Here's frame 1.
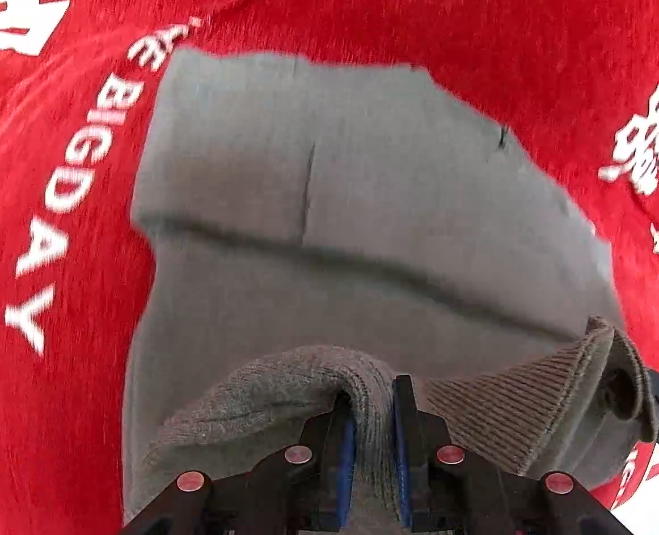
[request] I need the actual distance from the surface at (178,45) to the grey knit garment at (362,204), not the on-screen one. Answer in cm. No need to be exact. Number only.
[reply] 20
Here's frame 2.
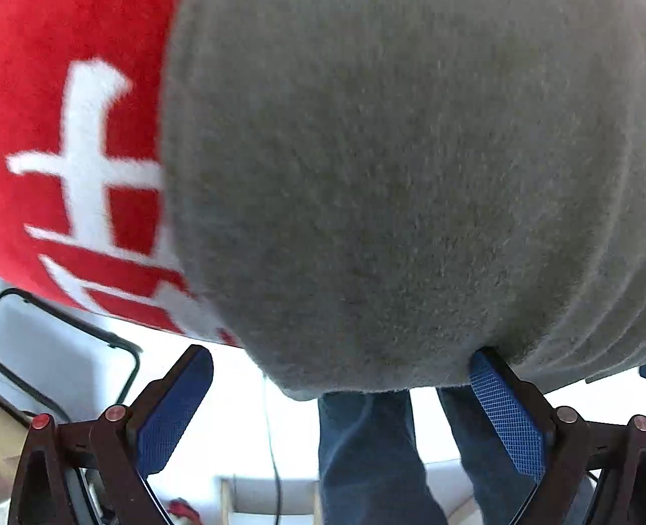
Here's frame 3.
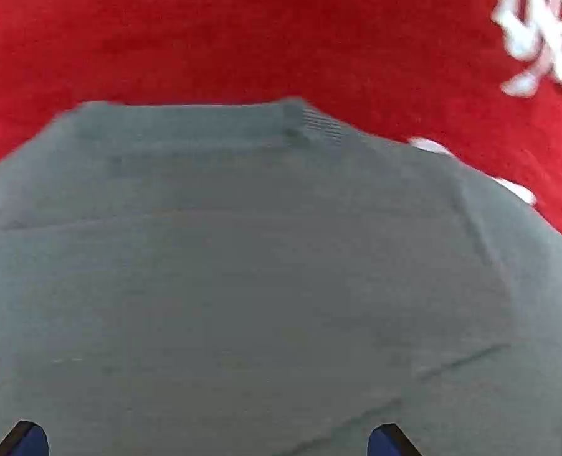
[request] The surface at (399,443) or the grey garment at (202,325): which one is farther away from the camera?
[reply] grey garment at (202,325)
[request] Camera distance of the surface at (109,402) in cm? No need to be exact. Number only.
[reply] 13
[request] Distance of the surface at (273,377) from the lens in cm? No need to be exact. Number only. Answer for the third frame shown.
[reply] 15
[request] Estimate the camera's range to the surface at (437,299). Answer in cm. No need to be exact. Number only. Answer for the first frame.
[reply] 21
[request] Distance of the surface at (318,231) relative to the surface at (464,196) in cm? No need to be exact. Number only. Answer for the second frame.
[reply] 4
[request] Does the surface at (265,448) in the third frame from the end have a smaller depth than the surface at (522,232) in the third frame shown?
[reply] Yes.
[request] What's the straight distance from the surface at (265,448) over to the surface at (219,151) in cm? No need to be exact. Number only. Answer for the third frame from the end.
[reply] 16
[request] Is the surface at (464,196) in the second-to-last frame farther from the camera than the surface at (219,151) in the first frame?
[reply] No.
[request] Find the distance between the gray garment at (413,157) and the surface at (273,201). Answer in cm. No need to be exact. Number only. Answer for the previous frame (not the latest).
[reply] 3
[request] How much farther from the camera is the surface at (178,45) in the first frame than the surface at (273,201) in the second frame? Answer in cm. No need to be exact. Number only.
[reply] 15
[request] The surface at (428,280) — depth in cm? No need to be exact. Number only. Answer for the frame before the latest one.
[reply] 8
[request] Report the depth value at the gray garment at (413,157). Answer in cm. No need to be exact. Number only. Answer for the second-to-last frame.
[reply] 6
